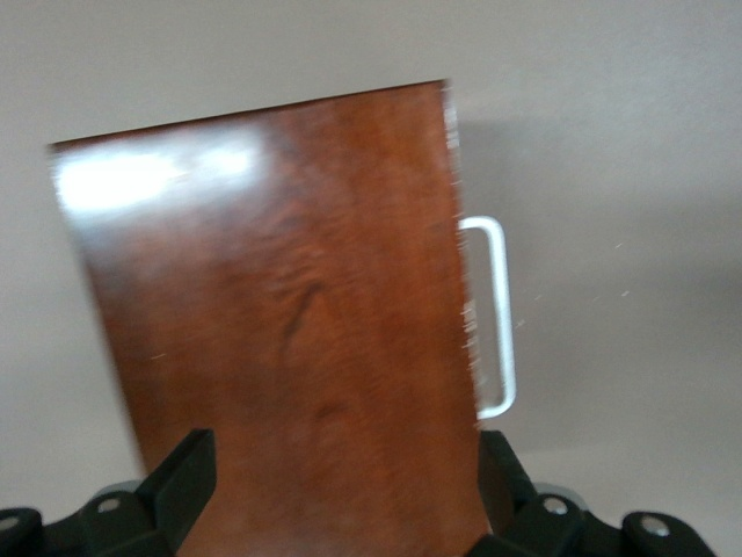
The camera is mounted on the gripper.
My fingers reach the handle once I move 13.6 cm right, 9.7 cm up and 34.2 cm forward.
